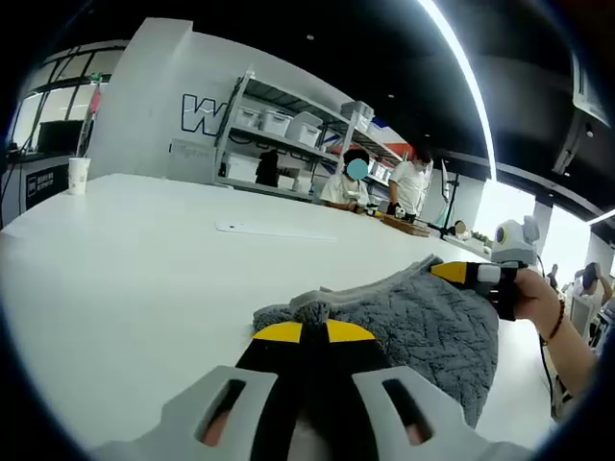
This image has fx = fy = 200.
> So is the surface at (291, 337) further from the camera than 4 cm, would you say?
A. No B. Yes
B.
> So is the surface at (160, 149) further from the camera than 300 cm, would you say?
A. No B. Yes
A.
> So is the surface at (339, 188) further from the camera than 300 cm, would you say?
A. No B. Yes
A.
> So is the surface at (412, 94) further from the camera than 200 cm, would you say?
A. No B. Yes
B.
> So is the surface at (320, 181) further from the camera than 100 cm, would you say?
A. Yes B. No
A.
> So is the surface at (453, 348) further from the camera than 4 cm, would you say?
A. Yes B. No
A.
